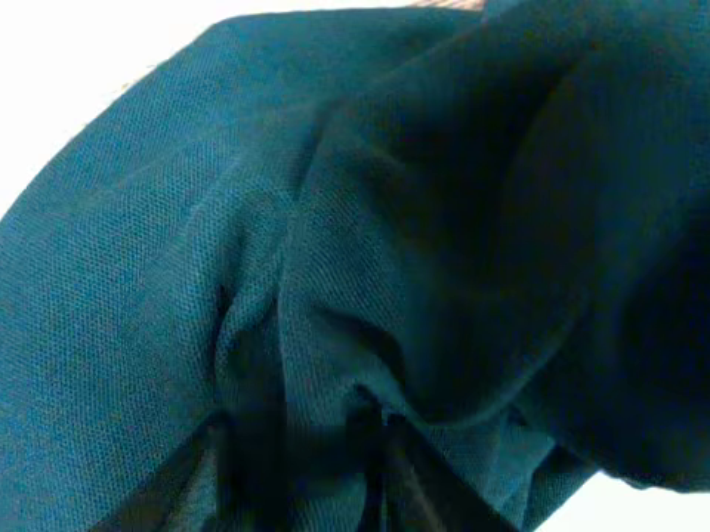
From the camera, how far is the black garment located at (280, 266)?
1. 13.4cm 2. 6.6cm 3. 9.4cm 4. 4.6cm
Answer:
3
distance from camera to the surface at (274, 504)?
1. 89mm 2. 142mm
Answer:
1
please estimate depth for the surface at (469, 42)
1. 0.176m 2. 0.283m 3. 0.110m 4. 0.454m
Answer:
3
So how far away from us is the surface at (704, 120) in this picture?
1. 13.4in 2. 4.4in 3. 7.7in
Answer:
2
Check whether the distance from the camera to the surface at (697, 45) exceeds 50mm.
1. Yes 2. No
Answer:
1
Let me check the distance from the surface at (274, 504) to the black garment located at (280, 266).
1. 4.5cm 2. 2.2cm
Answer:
1
